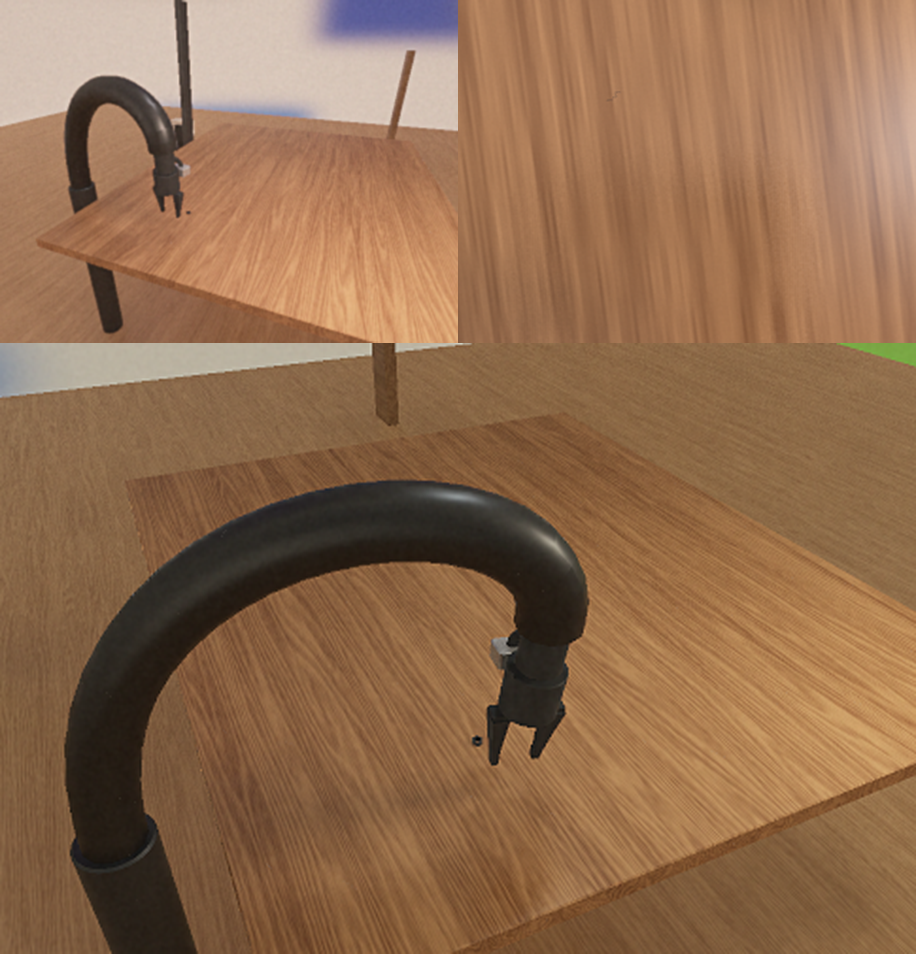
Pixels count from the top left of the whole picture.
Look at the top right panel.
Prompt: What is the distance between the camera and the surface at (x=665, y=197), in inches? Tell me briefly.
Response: Roughly 6.3 in.

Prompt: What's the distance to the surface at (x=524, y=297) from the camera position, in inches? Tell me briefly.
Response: 6.6 in or so.

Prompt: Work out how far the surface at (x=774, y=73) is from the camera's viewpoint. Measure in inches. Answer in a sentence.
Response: The depth is 6.2 in.

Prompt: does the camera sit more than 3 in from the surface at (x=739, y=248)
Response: yes

